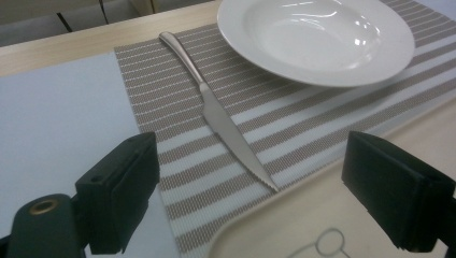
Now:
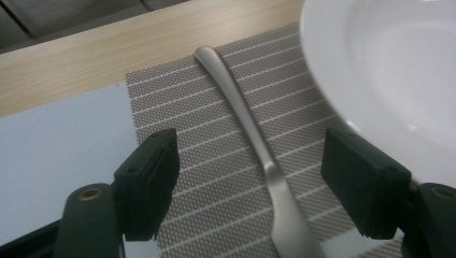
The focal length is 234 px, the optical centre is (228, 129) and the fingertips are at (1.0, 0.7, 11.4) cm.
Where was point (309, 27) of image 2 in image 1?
[222, 17]
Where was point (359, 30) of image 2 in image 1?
[252, 22]
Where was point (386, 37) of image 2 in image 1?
[269, 27]
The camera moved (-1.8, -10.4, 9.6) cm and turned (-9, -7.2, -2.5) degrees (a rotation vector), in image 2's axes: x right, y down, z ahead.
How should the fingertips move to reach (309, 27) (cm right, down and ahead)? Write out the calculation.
In image 1: (222, 17)
Lens distortion: small
Corrected for the turn = (222, 17) rotated by (9, 7.2, 2.5) degrees = (259, -33)
Parallax in y = -33 - 27 = -60 px
Pixels from centre = -33 - 129 = -162 px
Depth = (focal length * move down - pixels from centre * move ahead) / parallax = (234 * (-10.4) - (-162) * 9.6) / (-60) = (-2433.6 - (-1555.2)) / (-60) = -878.4 / (-60) = 14.6 cm
Right of the camera = (x - centre x) * depth / focal length = (309 - 228) * 14.6 / 234 = 5.1 cm
Down from the camera = (y - centre y) * depth / focal length = (27 - 129) * 14.6 / 234 = -6.4 cm
From the fingertips = (right, down, depth) - fingertips = (5.1, -6.4, 14.6) - (1.0, 0.7, 11.4) = (4.1, -7.1, 3.2) cm
Between the fingers? no
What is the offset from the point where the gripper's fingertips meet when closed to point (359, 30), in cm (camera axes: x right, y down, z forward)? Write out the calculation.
In image 1: (252, 22)
Lens distortion: small
Corrected for the turn = (252, 22) rotated by (9, 7.2, 2.5) degrees = (292, -28)
Parallax in x = 292 - 359 = -67 px
Pixels from centre = 292 - 228 = 64 px
Depth = (focal length * move right - pixels from centre * move ahead) / parallax = (234 * (-1.8) - 64 * 9.6) / (-67) = (-421.2 - 614.4) / (-67) = -1035.6 / (-67) = 15.5 cm
Right of the camera = (x - centre x) * depth / focal length = (359 - 228) * 15.5 / 234 = 8.7 cm
Down from the camera = (y - centre y) * depth / focal length = (30 - 129) * 15.5 / 234 = -6.6 cm
From the fingertips = (right, down, depth) - fingertips = (8.7, -6.6, 15.5) - (1.0, 0.7, 11.4) = (7.7, -7.3, 4.1) cm
Between the fingers? no
